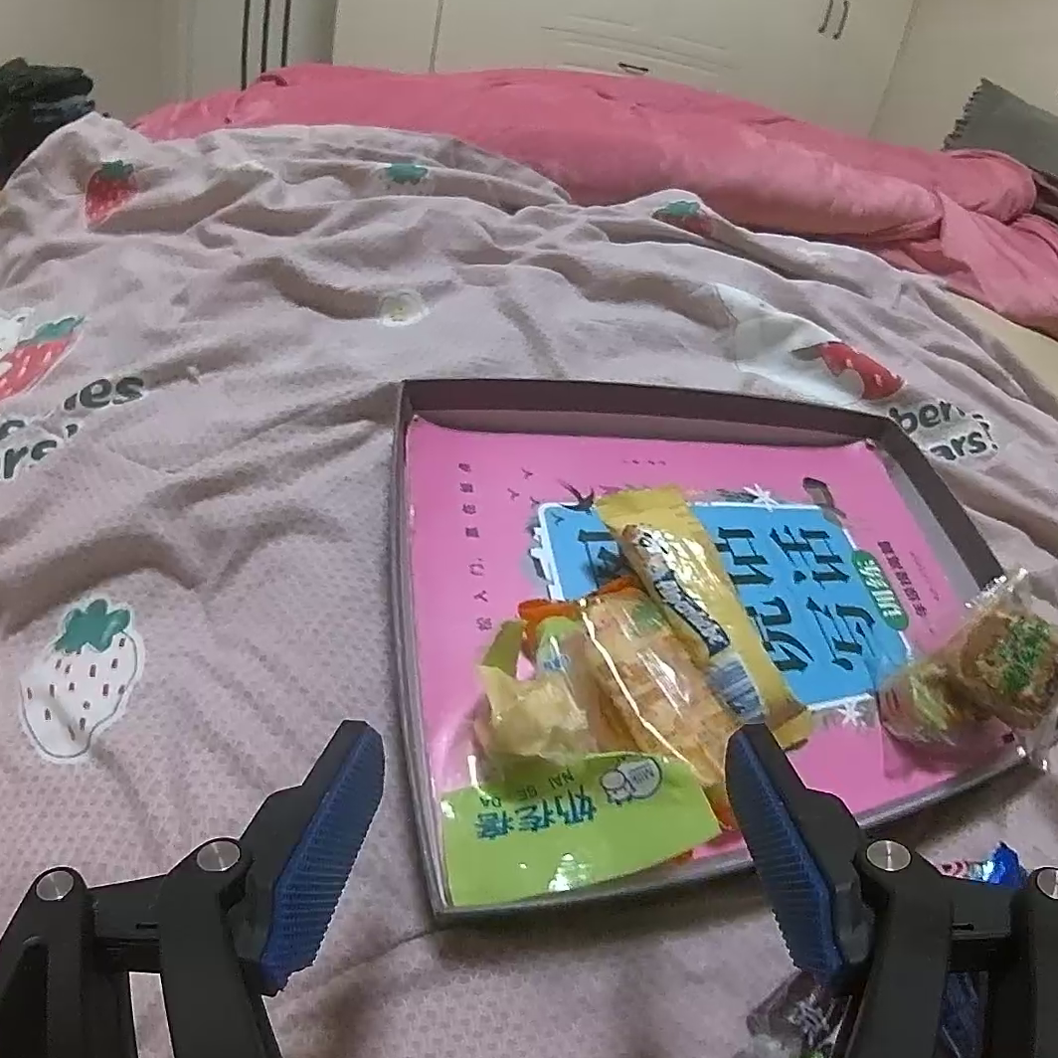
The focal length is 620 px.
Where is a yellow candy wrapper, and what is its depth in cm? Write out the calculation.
Pixel: (669, 548)
Endpoints: (632, 490), (793, 745)
Size in pixels = sqrt((793 - 632)^2 + (745 - 490)^2) = 302 px
Real size: about 11.8 cm
Depth = focal length * real size / size in pixels = 620 * 11.8 / 302 = 24.2 cm
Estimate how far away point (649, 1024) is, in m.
0.148
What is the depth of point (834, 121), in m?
2.036
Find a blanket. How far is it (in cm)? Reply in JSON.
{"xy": [127, 444], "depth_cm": 22.7}
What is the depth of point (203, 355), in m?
0.274
